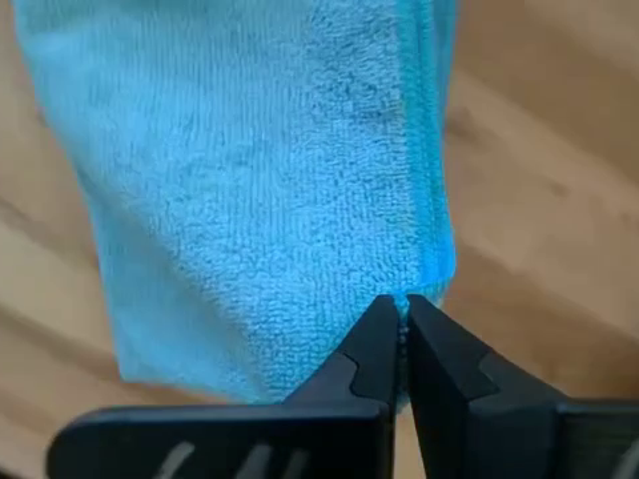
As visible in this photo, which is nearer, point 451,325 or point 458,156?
point 451,325

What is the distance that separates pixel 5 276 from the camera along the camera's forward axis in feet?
0.68

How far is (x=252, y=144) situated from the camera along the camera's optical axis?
13.7cm

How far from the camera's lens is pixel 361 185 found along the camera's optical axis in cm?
12.3

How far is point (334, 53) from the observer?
131mm

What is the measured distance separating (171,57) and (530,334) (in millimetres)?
178

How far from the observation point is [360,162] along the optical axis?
125mm

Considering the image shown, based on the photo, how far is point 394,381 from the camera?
0.07 m

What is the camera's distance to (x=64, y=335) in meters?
0.21

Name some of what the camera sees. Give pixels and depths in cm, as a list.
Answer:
- blue towel [261, 173]: 13.4 cm

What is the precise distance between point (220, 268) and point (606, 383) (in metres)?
0.18

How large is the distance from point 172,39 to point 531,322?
178 mm

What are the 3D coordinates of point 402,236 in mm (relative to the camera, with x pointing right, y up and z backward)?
(23, 1, -116)

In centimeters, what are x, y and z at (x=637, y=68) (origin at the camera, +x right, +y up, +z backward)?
(11.7, 6.3, -14.8)

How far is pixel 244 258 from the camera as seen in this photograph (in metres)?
0.13

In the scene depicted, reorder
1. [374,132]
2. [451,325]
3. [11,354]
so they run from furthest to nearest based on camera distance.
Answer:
[11,354], [374,132], [451,325]

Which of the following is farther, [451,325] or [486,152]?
[486,152]

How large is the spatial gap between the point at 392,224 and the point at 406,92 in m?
0.04
